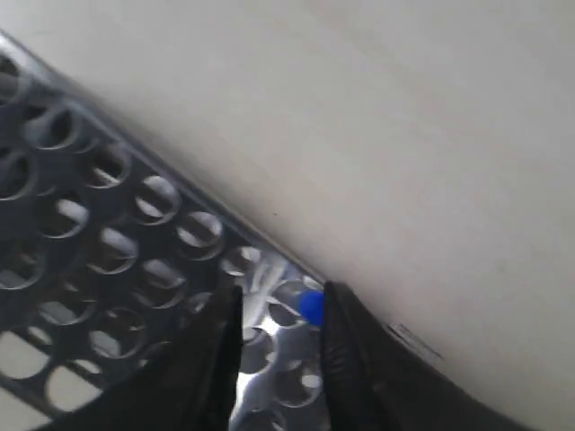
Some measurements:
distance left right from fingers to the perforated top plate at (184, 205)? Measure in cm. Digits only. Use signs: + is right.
-4.3
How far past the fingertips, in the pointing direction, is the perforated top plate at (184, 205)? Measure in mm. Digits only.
77
